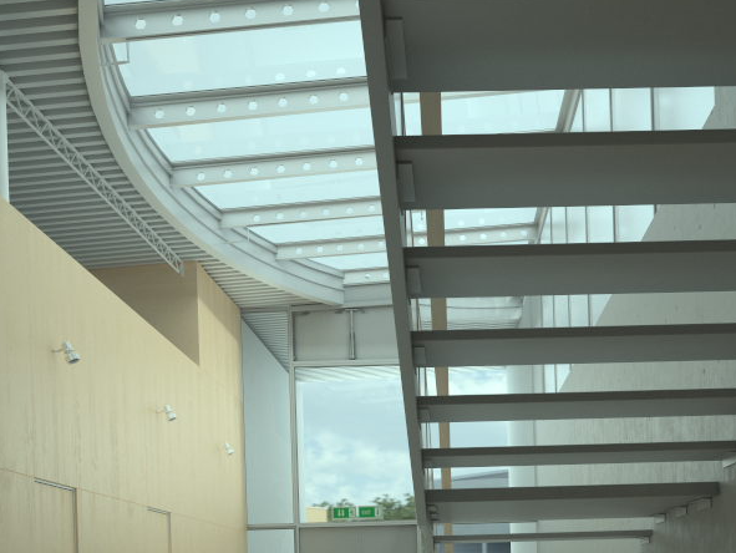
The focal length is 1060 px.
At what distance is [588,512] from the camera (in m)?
6.31

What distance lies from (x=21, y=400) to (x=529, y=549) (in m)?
10.1

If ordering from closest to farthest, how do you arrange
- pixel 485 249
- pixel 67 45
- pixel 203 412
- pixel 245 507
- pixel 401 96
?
pixel 485 249
pixel 401 96
pixel 67 45
pixel 203 412
pixel 245 507

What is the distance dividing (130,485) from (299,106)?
4.14 meters

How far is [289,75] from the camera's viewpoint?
1119 centimetres

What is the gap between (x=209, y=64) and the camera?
10.9m

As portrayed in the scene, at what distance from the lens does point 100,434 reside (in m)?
10.4

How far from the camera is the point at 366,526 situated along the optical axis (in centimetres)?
1694

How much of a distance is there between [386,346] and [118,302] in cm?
694

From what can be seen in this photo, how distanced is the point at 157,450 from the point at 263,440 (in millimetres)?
5233

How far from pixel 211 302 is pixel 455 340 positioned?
1205 centimetres

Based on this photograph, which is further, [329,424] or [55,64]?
[329,424]

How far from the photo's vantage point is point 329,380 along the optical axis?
1760cm

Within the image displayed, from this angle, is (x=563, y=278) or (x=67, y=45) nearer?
(x=563, y=278)

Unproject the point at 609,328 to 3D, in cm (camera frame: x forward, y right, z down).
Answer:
(401, 90, 18)

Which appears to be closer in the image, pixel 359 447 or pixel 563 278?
pixel 563 278

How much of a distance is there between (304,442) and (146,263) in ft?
13.1

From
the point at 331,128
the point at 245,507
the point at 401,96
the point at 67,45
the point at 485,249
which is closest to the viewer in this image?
the point at 485,249

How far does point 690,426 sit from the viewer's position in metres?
5.93

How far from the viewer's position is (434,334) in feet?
13.3

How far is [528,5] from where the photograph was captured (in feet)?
9.21

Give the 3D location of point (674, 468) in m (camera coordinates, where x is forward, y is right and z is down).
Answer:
(6.32, 1.87, 1.12)

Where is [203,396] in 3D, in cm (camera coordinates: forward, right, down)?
(1481, -224, 162)
